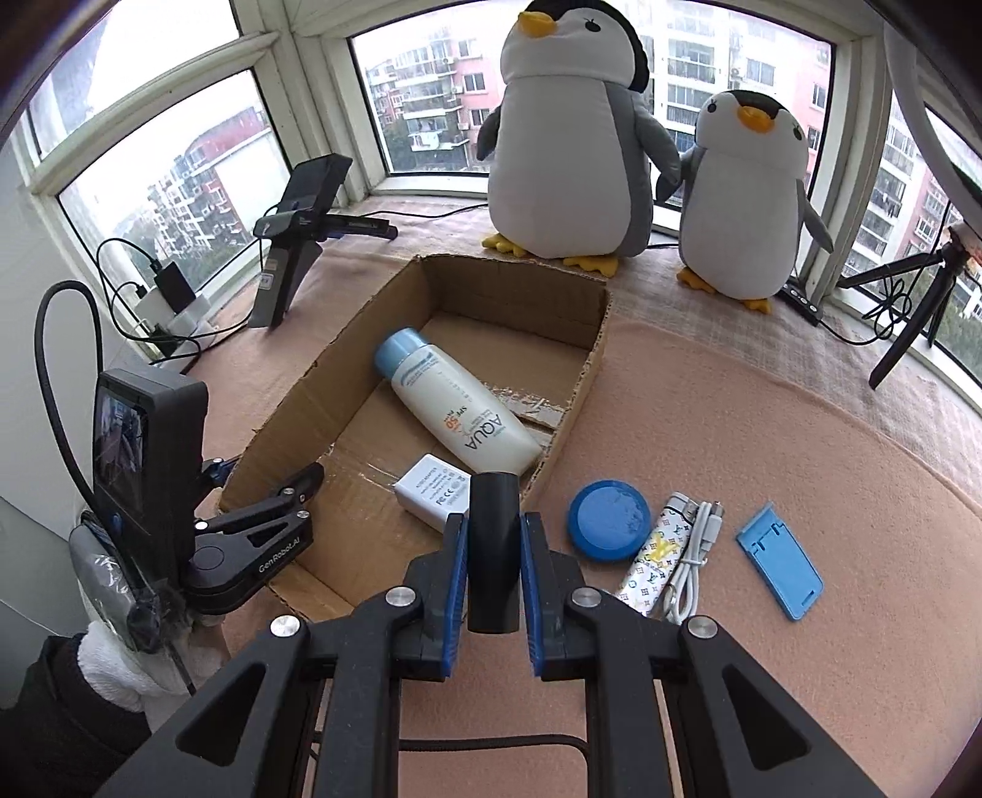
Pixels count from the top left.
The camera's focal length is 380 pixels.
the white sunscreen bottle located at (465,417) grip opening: 4.5 cm
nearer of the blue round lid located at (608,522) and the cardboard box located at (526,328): The blue round lid
